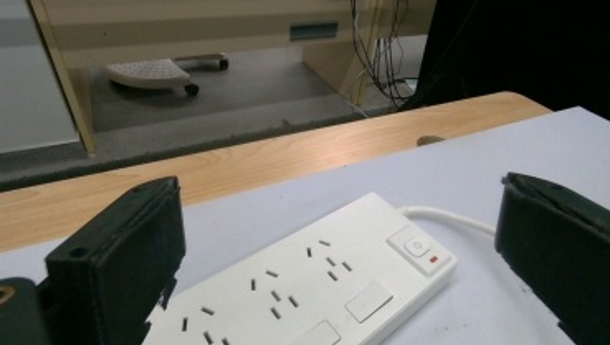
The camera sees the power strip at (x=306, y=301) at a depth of 21.4 cm.
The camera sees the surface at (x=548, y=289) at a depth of 7.9 cm.
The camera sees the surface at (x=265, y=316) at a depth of 20.5 cm.
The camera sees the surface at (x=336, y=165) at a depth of 39.4 cm.
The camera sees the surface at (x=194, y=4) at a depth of 117.8 cm.
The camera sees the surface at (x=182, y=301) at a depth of 20.8 cm.
